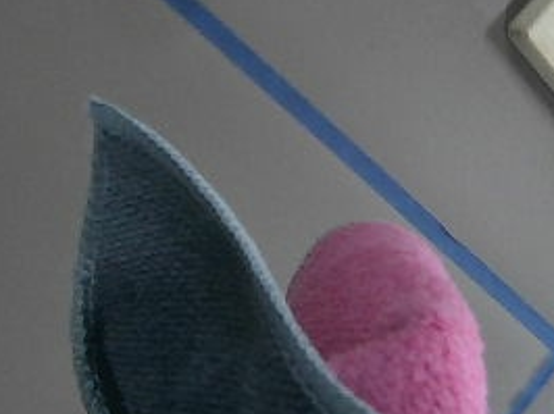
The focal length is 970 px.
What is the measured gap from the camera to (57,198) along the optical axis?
0.397m

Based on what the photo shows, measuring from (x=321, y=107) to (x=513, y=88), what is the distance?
97 mm

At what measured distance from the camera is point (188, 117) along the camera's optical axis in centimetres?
40.6

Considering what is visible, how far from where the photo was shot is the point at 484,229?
464mm

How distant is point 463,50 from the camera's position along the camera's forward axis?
43.9 centimetres

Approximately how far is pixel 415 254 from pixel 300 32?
171 millimetres

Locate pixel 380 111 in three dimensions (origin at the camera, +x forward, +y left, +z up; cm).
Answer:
(43.2, -4.6, 4.3)

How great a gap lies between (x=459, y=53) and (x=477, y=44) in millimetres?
10

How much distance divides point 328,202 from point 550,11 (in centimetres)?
13.4

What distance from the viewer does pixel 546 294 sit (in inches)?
19.08

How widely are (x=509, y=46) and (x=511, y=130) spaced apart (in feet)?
0.131

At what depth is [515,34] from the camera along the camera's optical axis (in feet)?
1.435

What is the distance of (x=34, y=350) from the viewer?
408 millimetres

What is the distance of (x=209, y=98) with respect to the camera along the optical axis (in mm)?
407

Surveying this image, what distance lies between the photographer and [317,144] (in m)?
0.427

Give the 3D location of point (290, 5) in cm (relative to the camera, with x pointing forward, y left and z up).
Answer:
(40.9, -0.6, 8.6)

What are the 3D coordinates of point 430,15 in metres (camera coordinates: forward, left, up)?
(0.429, -0.069, 0.086)
